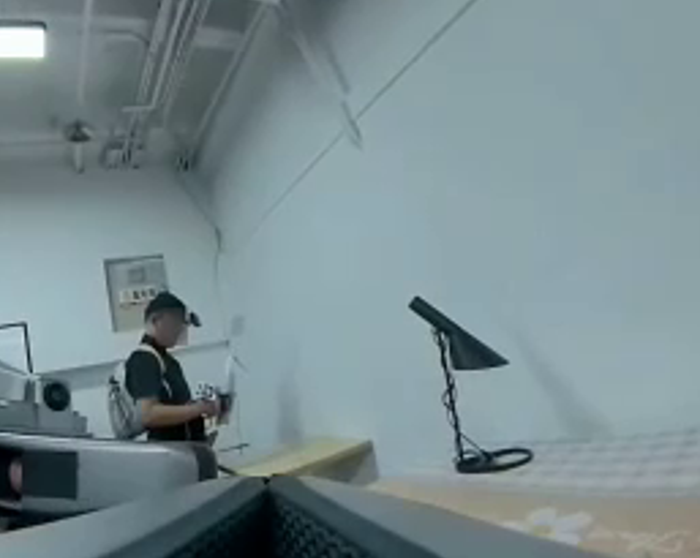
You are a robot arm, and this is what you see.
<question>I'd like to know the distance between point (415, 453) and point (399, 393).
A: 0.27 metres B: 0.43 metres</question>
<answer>A</answer>
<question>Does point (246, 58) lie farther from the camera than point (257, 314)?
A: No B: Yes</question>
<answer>A</answer>
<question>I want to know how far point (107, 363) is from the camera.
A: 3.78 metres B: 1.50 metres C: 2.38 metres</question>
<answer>C</answer>
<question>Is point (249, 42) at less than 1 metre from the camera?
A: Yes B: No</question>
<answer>B</answer>
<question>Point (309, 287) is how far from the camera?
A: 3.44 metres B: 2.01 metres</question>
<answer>B</answer>
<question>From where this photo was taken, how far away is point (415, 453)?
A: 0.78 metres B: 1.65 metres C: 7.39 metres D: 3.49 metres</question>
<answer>B</answer>
